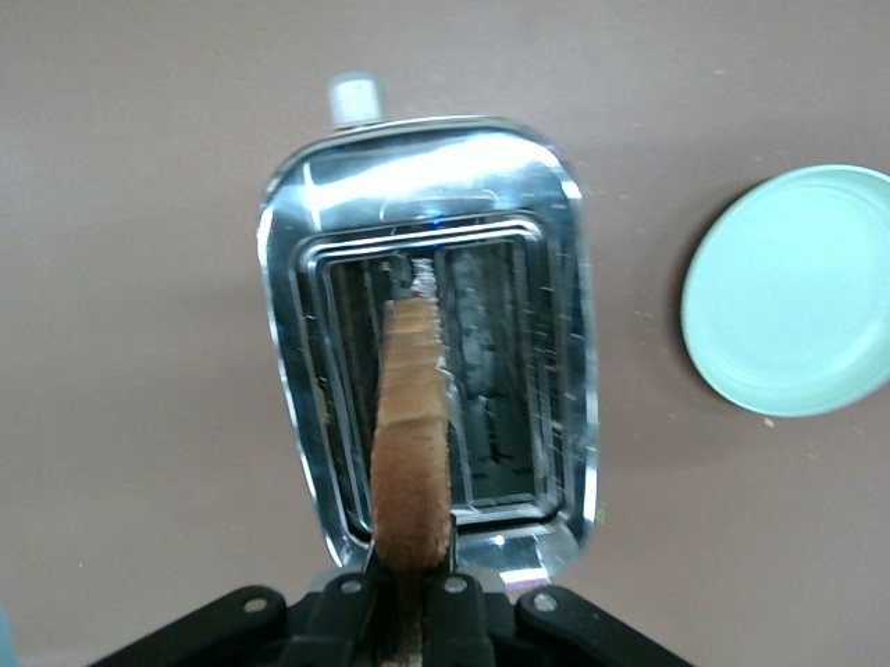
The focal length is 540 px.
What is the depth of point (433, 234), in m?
0.24
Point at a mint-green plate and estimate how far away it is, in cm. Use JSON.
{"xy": [786, 292], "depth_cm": 43.3}
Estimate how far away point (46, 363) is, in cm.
44.6
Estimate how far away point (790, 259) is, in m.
0.42
